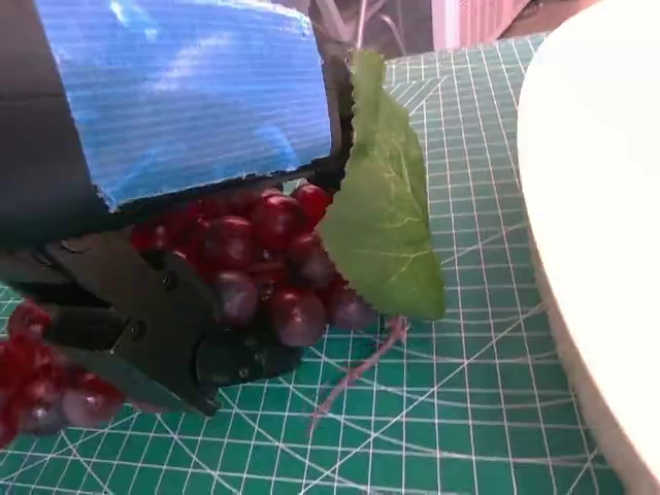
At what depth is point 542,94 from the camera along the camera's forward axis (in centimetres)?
13.1

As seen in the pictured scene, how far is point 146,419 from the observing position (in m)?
0.14

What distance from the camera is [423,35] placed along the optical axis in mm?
1697

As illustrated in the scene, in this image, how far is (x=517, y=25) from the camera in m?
2.27

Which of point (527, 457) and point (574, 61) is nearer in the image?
point (527, 457)

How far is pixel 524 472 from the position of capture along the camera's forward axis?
10.4cm

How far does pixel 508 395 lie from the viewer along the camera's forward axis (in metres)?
0.12

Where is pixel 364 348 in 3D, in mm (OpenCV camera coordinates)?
(12, 34, 140)

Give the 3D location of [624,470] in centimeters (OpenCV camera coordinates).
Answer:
(5.2, 3.9, 7.1)

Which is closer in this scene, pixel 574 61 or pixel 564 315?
pixel 564 315

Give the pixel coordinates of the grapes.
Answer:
(269, 263)

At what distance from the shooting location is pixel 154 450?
0.433 ft

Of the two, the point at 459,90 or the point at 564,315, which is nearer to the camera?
the point at 564,315

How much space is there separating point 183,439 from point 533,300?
12.7 cm

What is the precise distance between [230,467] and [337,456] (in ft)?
0.11

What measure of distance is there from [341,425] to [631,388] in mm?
80

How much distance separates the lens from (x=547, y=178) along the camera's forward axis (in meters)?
0.10

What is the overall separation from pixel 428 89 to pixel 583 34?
0.384 ft
